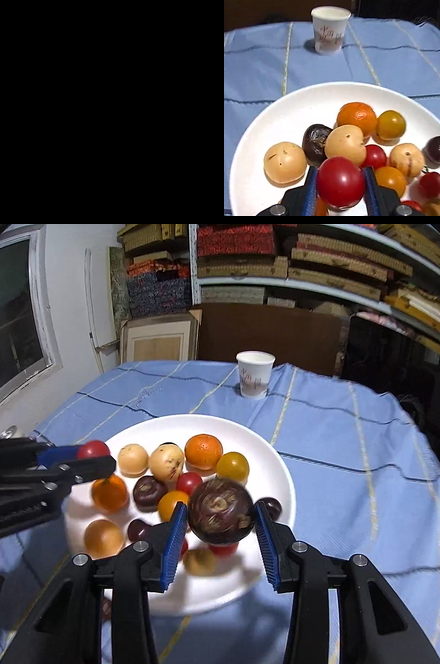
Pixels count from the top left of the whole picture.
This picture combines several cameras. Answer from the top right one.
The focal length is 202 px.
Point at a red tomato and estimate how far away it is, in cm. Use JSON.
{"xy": [340, 182], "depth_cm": 9.8}
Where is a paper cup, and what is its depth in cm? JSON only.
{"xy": [330, 29], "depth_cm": 33.4}
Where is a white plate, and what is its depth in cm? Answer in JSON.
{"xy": [264, 143], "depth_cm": 20.7}
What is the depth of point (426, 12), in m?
1.10
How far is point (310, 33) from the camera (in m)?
0.43
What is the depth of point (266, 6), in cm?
94.5
